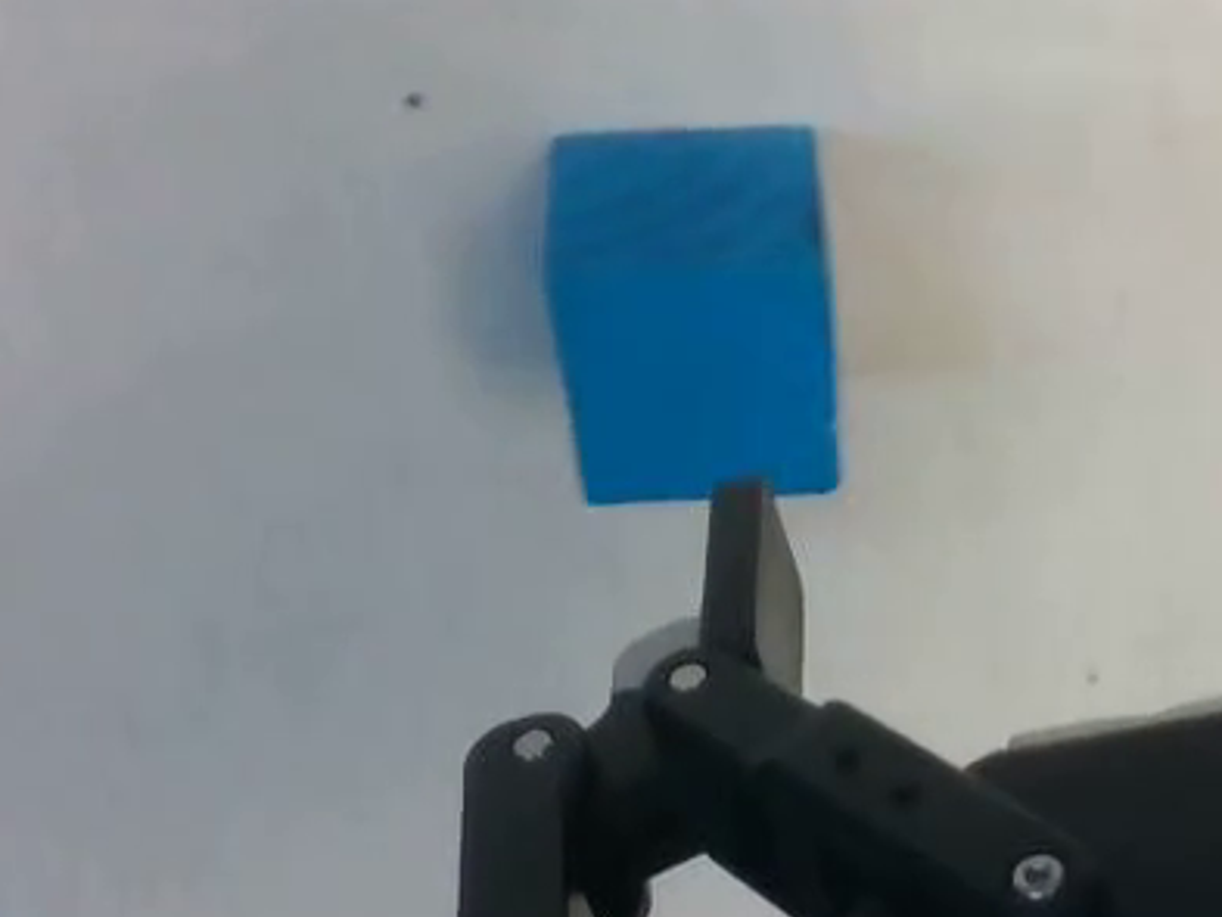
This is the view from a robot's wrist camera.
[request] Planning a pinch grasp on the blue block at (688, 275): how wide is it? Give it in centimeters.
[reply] 4.8
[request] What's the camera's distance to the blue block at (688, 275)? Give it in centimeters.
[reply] 31.9
